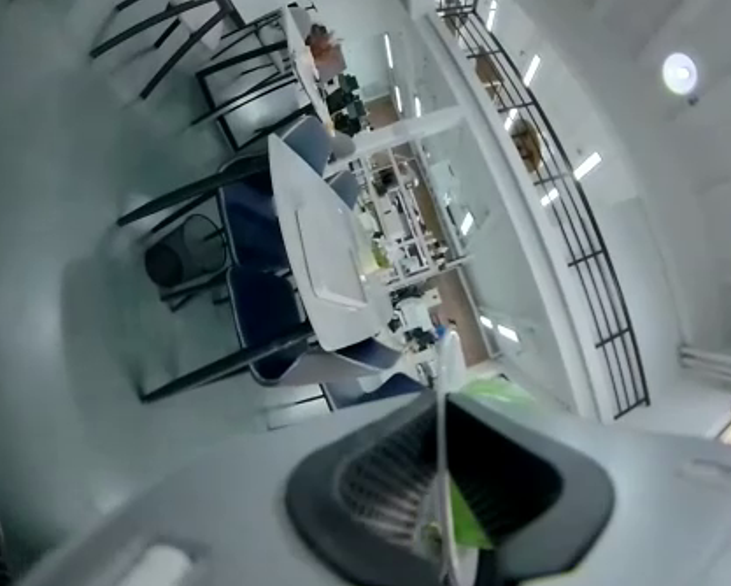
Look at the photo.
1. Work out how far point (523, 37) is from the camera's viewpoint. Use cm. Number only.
341.9
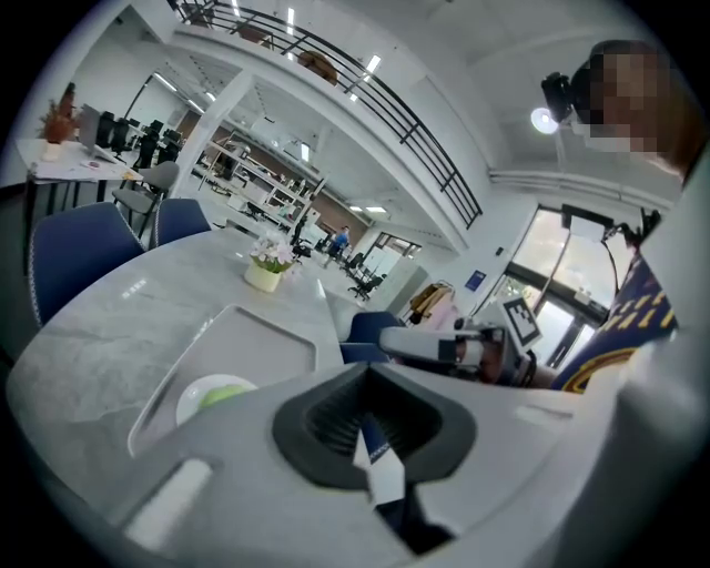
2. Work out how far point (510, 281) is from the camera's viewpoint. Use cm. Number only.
303.9
